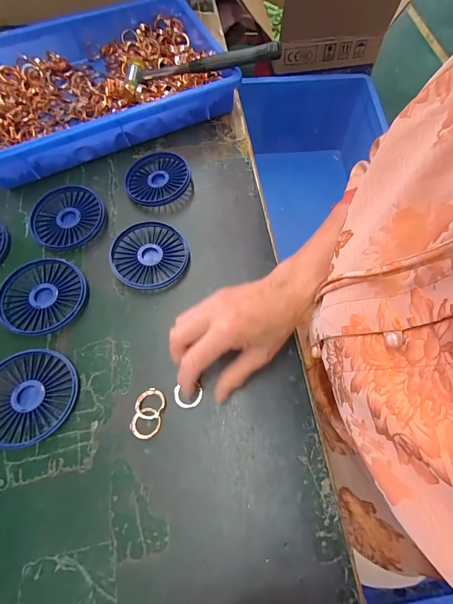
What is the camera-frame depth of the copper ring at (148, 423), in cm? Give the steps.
Edges: (129, 425), (161, 425)
Actual size across the view ~ 3.1 cm
Size in pixels = 161 - 129 = 32 px
Focal length ~ 320 px
Depth = focal length * actual size / size in pixels = 320 * 3.1 / 32 = 31.0 cm
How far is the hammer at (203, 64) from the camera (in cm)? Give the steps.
Edges: (125, 77), (281, 52)
Actual size across the view ~ 22.6 cm
Size in pixels = sqrt((281 - 125)**2 + (77 - 52)**2) = 158 px
Depth = focal length * actual size / size in pixels = 320 * 22.6 / 158 = 45.8 cm
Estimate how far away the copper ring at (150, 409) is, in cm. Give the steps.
Edges: (134, 404), (165, 404)
Actual size across the view ~ 3.1 cm
Size in pixels = 165 - 134 = 31 px
Depth = focal length * actual size / size in pixels = 320 * 3.1 / 31 = 32.0 cm
